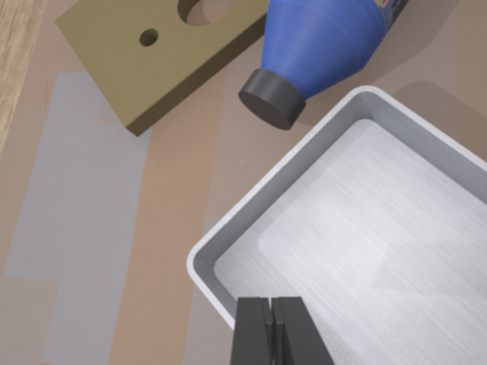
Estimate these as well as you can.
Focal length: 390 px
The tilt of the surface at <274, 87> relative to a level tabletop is 17°.
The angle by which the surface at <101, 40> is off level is 0°.
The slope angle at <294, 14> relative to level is 28°.
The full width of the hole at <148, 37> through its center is 1.3 cm.
